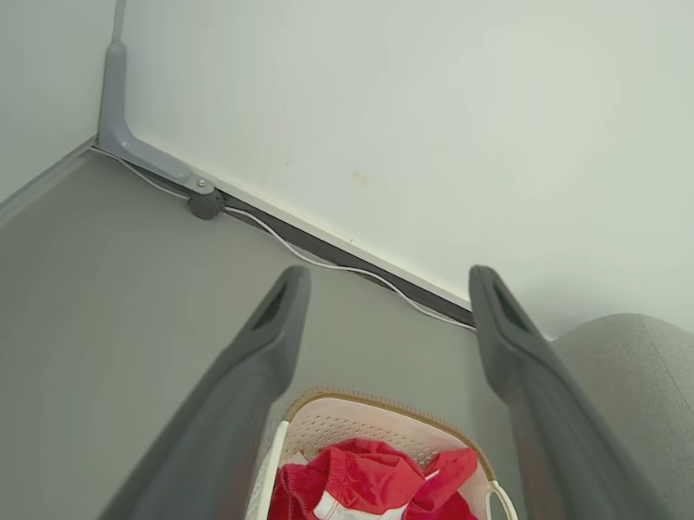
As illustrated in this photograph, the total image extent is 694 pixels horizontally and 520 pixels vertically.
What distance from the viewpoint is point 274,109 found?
1.970 ft

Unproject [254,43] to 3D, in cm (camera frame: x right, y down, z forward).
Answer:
(-12.5, -29.4, 54.2)

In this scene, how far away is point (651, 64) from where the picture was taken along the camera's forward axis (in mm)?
485

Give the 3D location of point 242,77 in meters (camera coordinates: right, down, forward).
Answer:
(-0.149, -0.261, 0.575)

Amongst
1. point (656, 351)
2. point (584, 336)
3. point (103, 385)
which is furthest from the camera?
point (584, 336)

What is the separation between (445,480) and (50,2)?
25.85 inches

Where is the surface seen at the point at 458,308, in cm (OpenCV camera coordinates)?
(22.8, 10.0, 80.7)

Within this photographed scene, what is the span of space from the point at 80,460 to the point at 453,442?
1.334 feet

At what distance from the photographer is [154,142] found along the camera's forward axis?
2.158 ft

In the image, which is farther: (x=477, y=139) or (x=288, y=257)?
(x=288, y=257)

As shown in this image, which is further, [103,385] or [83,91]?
[83,91]

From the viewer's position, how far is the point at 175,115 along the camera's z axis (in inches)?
24.60

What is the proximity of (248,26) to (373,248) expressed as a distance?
407mm

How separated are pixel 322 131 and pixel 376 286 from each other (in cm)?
32.0

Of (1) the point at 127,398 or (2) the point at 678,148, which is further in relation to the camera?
(2) the point at 678,148

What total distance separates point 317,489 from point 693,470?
42.0cm

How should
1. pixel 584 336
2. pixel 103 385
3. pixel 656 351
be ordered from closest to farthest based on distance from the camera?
pixel 103 385 → pixel 656 351 → pixel 584 336

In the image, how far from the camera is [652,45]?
0.470 meters

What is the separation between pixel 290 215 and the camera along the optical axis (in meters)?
0.716

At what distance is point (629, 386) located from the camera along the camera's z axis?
0.514 meters

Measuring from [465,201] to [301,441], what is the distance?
44.4 cm

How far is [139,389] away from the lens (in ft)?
1.562

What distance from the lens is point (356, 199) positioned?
687 millimetres
